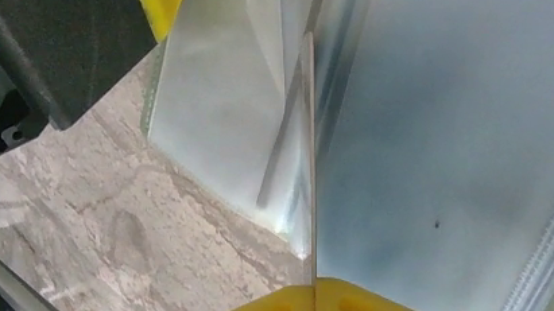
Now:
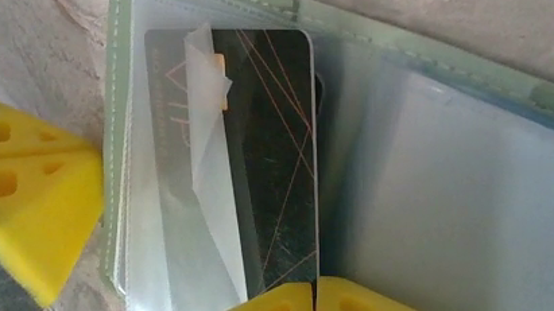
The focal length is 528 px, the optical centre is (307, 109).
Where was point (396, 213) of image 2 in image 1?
[356, 128]
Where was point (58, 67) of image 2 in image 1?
hidden
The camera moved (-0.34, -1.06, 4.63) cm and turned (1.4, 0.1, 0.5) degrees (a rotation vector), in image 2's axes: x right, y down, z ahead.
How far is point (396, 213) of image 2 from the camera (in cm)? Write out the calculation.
In image 1: (356, 128)
Lens distortion: small
Corrected for the turn = (356, 128) rotated by (-1.4, -0.1, -0.5) degrees = (355, 141)
Parallax in y = 141 - 213 = -72 px
Pixels from centre = 141 - 109 = 32 px
Depth = (focal length · move down - pixels from centre · move ahead) / parallax = (528 · (-1.06) - 32 · 4.63) / (-72) = (-559.68 - 148.16) / (-72) = -707.84 / (-72) = 9.8 cm
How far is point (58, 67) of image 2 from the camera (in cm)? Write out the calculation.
In image 1: hidden, so can't triangulate
Depth ≈ 16.9 cm
